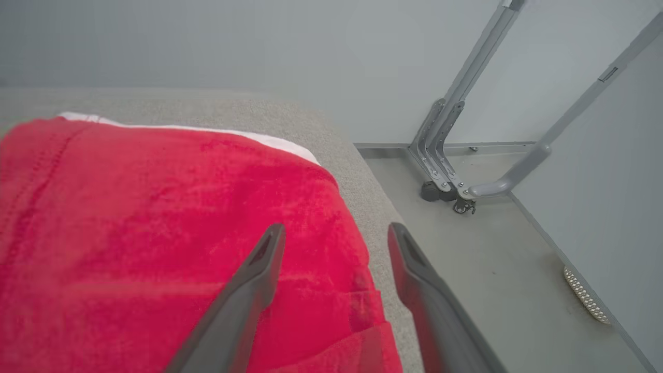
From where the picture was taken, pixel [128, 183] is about 9.1 centimeters away.
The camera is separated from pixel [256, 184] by 11.9 centimeters.
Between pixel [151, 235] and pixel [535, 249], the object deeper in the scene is pixel [535, 249].
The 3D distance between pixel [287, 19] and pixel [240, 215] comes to 49.7 centimeters.
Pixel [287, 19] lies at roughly 46.2 centimeters from the camera.
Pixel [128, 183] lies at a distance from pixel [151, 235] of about 2.1 centimeters.
